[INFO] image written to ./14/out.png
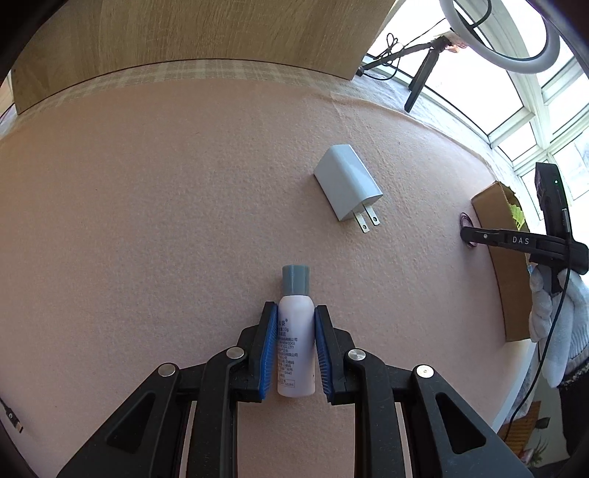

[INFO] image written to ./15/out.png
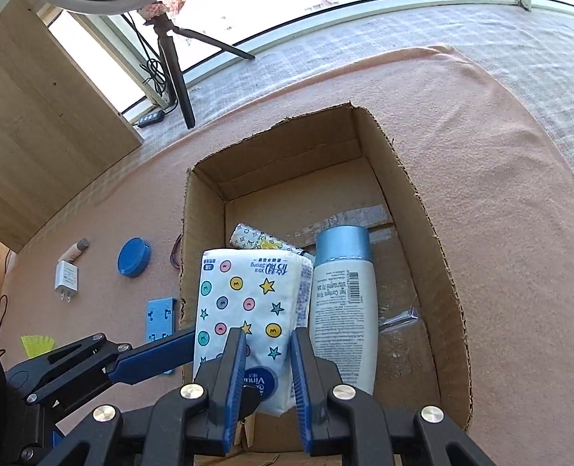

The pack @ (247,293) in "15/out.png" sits 12.7 centimeters from the camera.
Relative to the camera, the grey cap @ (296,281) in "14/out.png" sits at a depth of 11.8 centimeters.
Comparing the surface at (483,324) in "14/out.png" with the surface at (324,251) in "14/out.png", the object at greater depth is the surface at (483,324) in "14/out.png".
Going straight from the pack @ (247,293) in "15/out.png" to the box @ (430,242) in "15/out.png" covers 11.1 centimeters.
